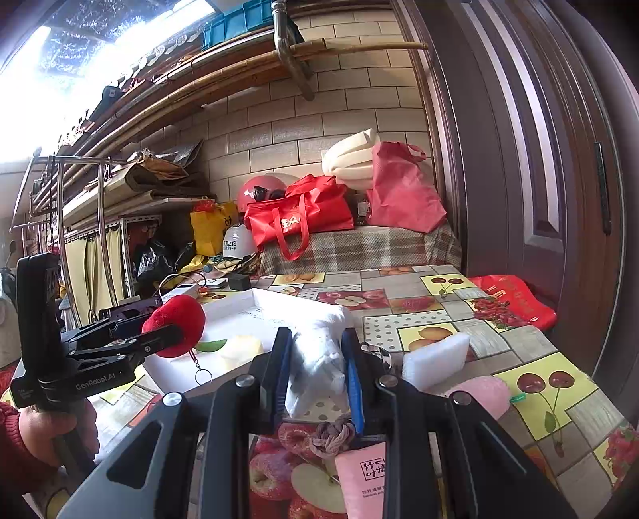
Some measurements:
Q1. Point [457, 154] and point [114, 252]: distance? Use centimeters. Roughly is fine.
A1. About 164 centimeters

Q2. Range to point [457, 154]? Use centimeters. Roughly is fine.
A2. About 72 centimeters

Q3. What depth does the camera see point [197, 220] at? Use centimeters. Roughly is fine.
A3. About 102 centimeters

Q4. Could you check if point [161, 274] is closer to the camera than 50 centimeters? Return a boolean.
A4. False

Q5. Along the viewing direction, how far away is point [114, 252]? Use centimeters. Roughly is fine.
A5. About 98 centimeters

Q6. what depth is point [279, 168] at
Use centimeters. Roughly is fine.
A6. About 119 centimeters

